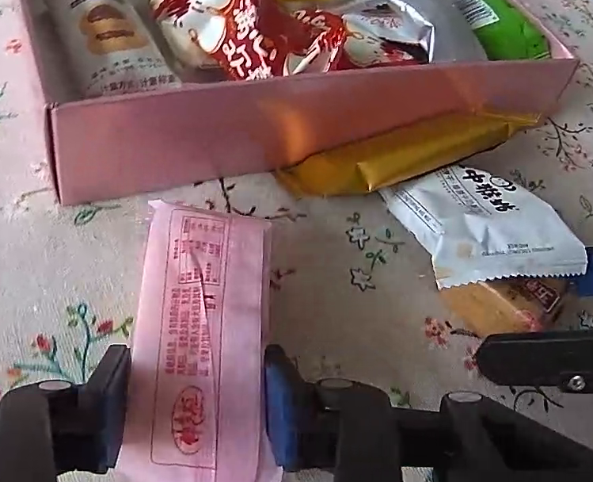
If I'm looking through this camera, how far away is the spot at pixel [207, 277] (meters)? 0.151 m
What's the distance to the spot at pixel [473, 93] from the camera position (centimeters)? 24.4 cm
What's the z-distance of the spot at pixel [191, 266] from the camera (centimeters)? 15.1 cm
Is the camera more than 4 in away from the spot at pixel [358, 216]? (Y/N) Y
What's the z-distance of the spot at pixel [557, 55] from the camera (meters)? 0.276 m
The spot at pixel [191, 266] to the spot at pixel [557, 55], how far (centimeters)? 23.1 cm
